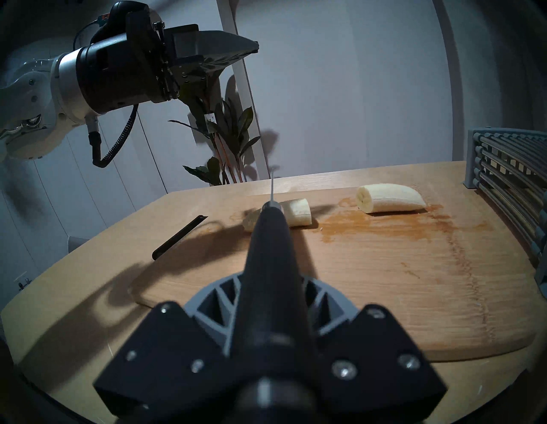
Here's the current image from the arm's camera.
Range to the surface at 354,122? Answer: 1.377 metres
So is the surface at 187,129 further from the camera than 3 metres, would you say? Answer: no
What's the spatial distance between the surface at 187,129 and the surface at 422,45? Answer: 1.867 metres
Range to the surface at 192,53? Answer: 0.171 metres
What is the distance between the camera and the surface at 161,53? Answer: 0.164 metres
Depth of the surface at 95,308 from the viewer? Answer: 0.217 metres
